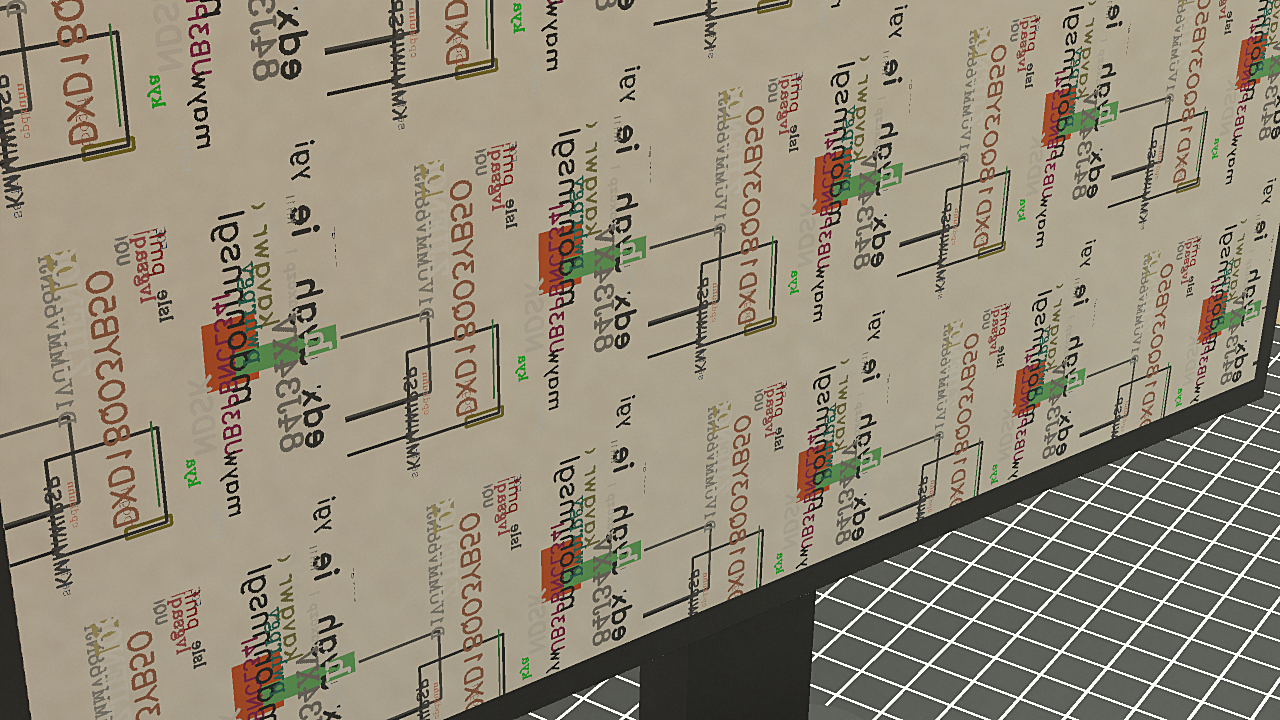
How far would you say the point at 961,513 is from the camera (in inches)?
27.91

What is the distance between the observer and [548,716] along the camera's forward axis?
0.840m

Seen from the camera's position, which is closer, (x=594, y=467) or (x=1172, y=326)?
(x=594, y=467)

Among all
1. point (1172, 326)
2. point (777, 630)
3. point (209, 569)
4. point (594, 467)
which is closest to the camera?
point (209, 569)

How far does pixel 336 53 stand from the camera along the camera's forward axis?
1.600ft

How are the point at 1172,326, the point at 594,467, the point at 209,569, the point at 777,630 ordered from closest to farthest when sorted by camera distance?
the point at 209,569 → the point at 594,467 → the point at 777,630 → the point at 1172,326

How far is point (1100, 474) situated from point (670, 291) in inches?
19.75

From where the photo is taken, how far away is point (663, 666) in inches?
26.60

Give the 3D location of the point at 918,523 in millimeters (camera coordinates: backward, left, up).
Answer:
(-696, -94, -55)

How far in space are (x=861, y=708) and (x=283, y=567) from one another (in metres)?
0.375

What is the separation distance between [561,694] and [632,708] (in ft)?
0.765

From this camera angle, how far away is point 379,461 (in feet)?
1.775

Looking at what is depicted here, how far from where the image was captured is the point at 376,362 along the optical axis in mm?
529

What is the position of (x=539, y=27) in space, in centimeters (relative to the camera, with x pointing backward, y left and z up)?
(-52.2, 2.5, 8.4)

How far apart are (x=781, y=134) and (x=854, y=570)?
16.8cm

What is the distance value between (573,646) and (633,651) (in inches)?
1.01

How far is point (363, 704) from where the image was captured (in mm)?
569

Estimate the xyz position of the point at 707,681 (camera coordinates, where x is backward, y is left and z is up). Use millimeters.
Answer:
(-673, -22, -105)

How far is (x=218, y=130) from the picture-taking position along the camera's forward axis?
47.6 centimetres

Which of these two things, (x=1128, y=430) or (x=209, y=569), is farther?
(x=1128, y=430)

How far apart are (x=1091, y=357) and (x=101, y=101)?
389 millimetres

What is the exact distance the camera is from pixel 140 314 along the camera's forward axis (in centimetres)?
48.1

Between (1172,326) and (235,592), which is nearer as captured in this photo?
(235,592)
